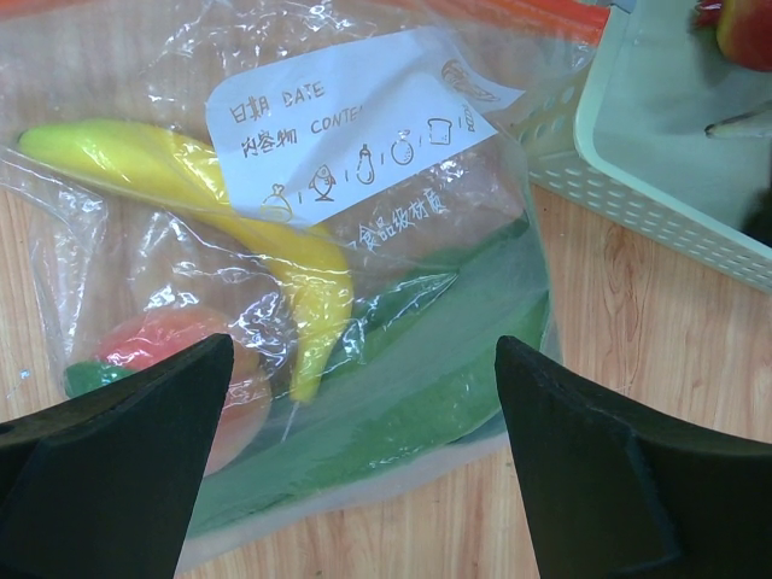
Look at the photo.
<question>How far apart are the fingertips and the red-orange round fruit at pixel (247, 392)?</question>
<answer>approx. 6.7 cm</answer>
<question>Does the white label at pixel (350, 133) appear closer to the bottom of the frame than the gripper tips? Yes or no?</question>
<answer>no</answer>
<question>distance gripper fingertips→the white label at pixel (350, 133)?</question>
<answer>approx. 7.1 cm</answer>
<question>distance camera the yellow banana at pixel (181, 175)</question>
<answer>approx. 19.0 cm</answer>
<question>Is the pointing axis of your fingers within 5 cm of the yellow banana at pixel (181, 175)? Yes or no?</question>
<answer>no</answer>
